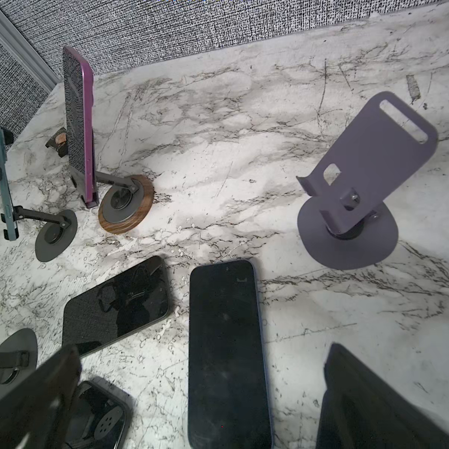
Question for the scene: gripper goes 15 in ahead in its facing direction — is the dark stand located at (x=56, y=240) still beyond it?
Nope
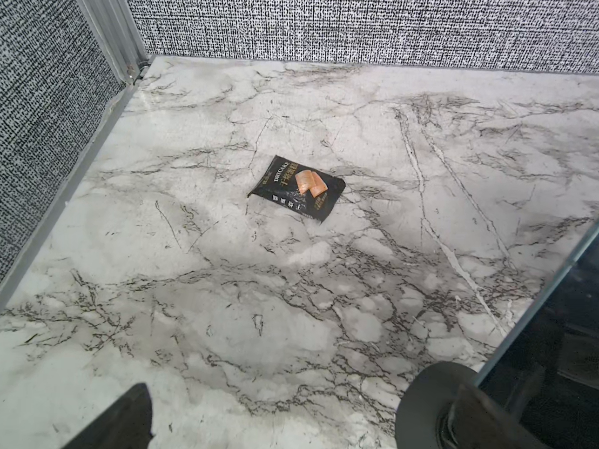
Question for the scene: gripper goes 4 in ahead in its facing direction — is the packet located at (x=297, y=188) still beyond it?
Yep
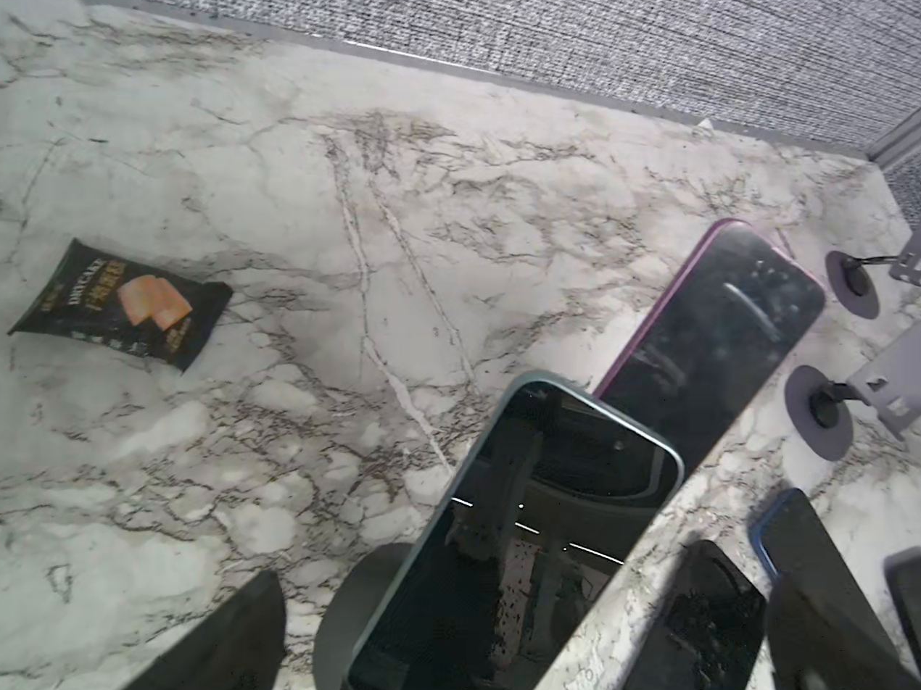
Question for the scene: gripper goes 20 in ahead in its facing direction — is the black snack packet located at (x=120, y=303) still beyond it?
Nope
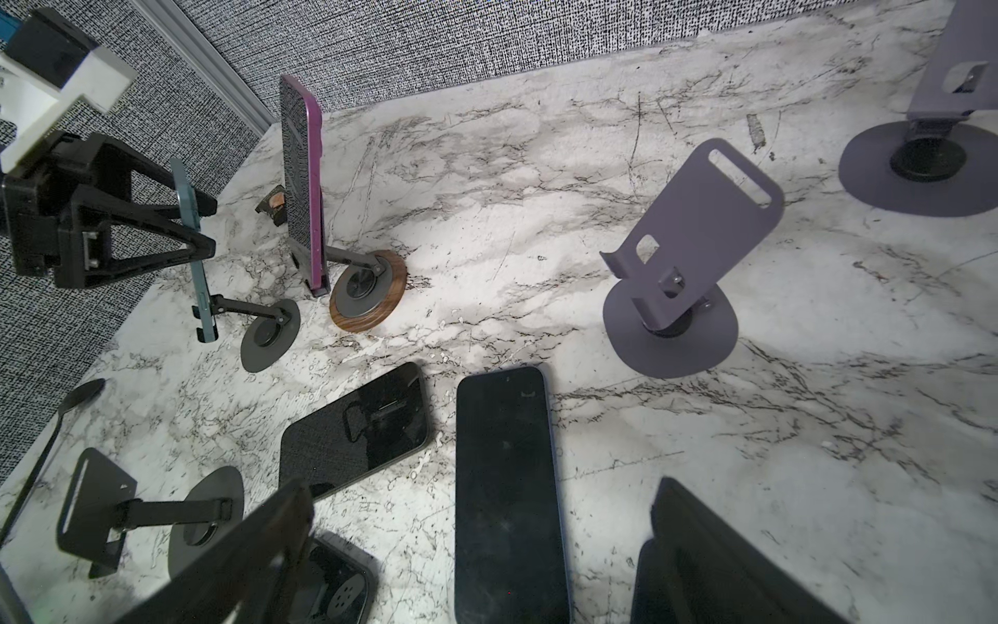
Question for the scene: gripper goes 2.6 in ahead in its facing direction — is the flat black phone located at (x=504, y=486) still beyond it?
Yep
